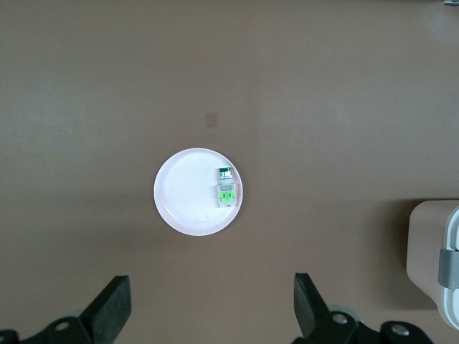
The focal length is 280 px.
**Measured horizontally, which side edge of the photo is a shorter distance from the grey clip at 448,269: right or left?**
right

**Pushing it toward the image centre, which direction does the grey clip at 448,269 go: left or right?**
left

